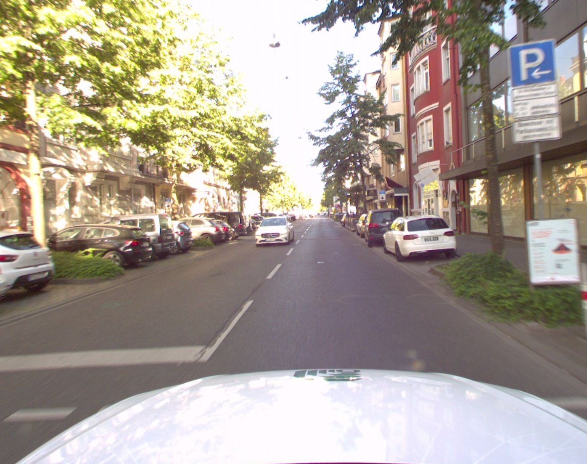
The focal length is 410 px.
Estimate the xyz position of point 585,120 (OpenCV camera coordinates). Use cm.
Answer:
(800, -300, 1045)

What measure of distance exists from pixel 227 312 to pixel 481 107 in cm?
607

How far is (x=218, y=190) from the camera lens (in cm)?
5053

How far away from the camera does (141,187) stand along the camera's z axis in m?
29.2

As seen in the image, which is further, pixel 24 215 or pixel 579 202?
pixel 24 215

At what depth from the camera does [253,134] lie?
21807 millimetres

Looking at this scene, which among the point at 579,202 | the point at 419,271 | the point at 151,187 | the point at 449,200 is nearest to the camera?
the point at 419,271

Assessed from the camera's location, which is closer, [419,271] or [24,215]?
[419,271]

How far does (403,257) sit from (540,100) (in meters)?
7.72

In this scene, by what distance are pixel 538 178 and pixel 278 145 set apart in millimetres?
30503

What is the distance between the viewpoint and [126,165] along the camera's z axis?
25439 millimetres

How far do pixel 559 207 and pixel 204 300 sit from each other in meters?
11.0

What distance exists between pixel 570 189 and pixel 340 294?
8533 millimetres

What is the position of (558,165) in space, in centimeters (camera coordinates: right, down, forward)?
(821, -204, 1196)

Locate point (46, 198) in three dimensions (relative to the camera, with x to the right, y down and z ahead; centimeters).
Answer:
(-1170, -163, 2038)

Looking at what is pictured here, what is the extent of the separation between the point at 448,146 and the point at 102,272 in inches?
727

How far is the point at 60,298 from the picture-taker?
9048 mm

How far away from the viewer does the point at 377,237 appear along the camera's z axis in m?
18.4

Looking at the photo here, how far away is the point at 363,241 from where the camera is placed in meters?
22.2

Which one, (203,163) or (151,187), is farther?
(151,187)

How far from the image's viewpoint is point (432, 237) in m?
11.9

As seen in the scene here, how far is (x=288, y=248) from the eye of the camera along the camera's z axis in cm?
1882

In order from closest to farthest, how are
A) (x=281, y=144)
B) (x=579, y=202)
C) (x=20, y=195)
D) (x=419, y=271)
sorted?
(x=419, y=271), (x=579, y=202), (x=20, y=195), (x=281, y=144)
